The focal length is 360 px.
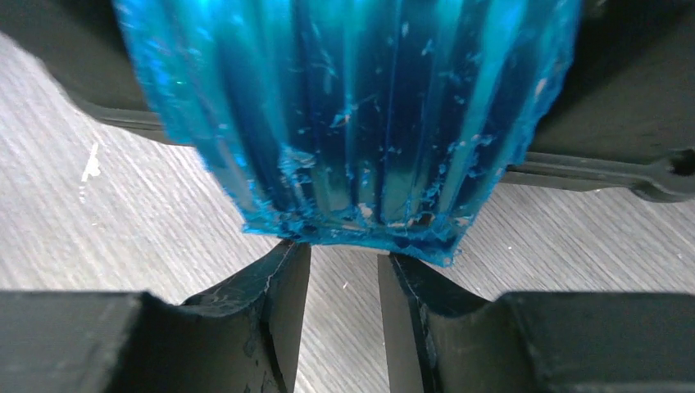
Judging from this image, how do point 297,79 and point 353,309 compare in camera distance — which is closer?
point 297,79

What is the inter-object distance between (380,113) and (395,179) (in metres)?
0.018

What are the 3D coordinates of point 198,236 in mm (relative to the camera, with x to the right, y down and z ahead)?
(-85, 21, 198)

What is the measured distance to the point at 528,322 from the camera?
32 mm

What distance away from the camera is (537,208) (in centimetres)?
17.8

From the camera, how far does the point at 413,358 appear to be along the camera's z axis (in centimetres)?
6.1

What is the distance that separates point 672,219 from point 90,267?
31.0 cm

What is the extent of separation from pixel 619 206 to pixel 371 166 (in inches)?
6.37

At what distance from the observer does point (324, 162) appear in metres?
0.076

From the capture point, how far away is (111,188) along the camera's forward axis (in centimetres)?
20.8

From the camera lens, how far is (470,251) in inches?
7.07

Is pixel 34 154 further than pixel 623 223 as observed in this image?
Yes

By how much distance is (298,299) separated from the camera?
0.379 feet

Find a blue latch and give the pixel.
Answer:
[352,115]

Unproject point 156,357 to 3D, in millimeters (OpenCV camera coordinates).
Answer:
(-21, 17, 38)

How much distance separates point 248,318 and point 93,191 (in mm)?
202

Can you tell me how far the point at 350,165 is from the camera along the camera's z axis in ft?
0.251

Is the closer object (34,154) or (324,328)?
(324,328)
